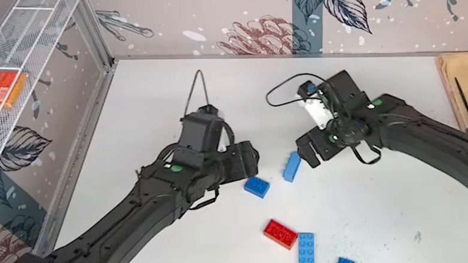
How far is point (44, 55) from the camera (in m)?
0.804
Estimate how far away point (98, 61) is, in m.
1.249
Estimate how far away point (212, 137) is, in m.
0.695
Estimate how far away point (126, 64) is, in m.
1.238
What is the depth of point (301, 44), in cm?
126.4
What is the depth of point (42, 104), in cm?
99.0
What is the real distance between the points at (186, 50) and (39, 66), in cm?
49.8
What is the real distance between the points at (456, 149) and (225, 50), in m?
0.832
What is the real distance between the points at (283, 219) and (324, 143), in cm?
20.5
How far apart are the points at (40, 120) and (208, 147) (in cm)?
52.2
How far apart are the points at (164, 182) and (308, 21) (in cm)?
72.7
